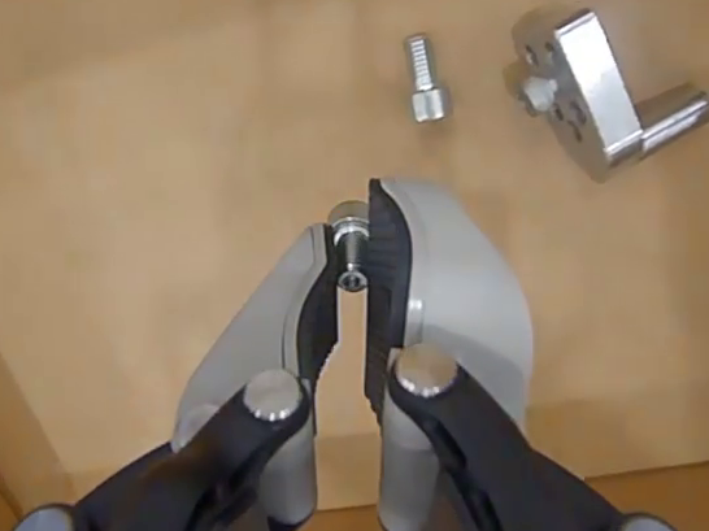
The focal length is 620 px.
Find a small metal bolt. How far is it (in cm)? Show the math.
Position in the image: (433, 96)
Edges: (423, 36), (432, 121)
Span in pixels = √((432 − 423)² + (121 − 36)²) = 85 px
True span ≈ 2.2 cm
Distance from the camera = focal length × true span / span in pixels = 620 × 2.2 / 85 = 16.0 cm
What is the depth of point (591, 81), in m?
0.14
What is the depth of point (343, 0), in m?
0.16
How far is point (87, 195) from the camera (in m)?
0.19
